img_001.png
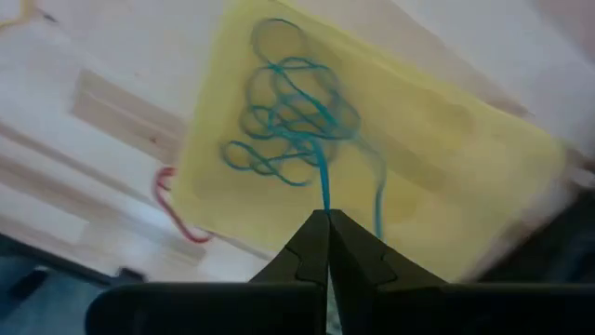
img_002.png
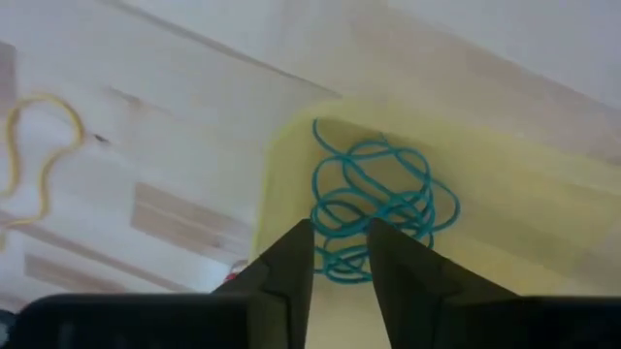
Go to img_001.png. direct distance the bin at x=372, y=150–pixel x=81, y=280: 0.296 m.
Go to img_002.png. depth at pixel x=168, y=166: 0.185 m.
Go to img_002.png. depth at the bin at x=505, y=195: 0.167 m.
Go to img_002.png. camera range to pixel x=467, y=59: 0.142 m.
